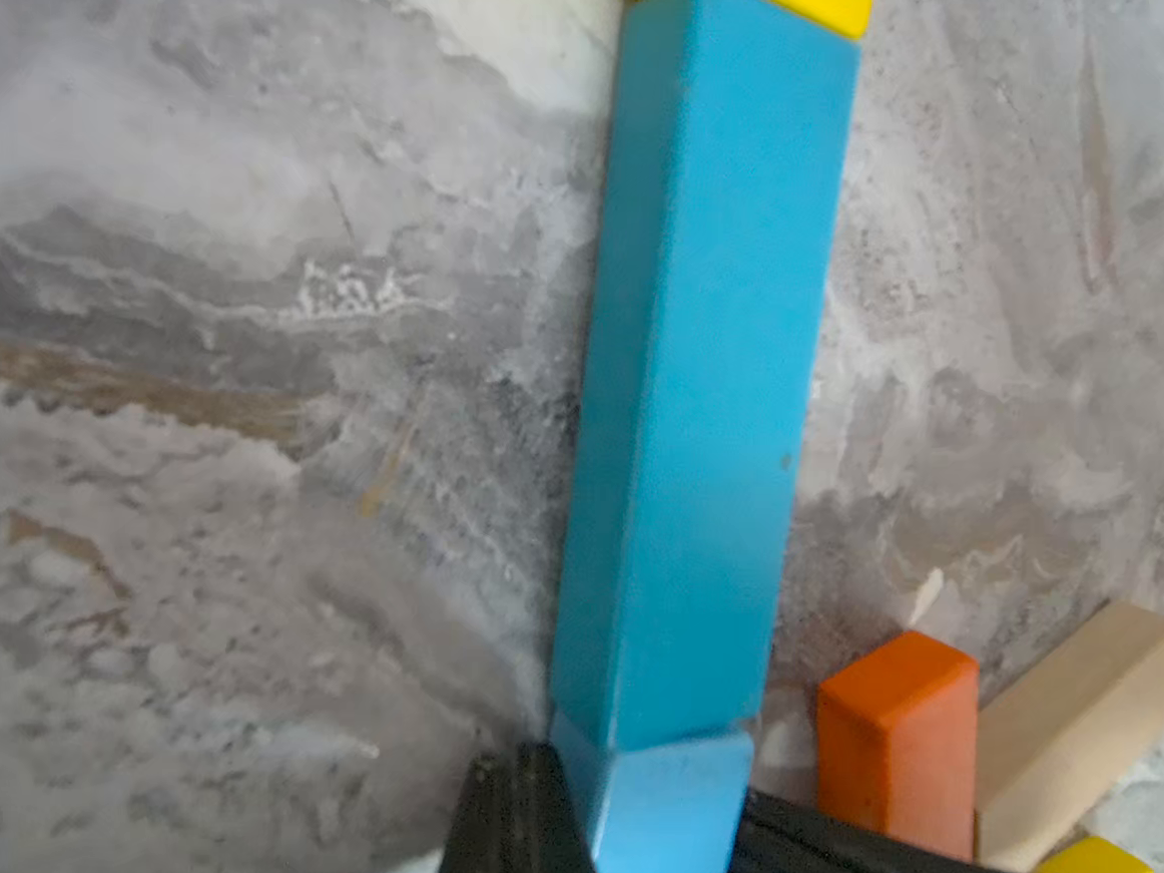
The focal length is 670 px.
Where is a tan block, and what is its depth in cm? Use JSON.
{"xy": [1082, 717], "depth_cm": 15.2}
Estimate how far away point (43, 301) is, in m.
0.064
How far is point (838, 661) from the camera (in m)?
0.130
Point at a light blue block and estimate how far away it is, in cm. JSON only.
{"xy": [734, 77], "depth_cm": 7.8}
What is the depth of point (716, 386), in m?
0.084
